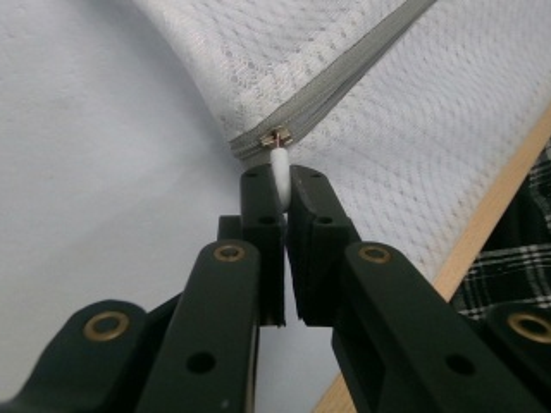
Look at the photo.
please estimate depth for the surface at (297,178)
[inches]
4.1
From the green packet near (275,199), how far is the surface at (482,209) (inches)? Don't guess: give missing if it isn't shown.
missing
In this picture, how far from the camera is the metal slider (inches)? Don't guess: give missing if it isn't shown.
4.7
